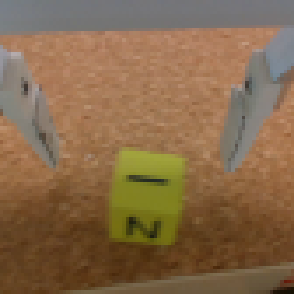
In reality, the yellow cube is 32 millimeters wide.
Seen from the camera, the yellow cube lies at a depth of 170 millimeters.
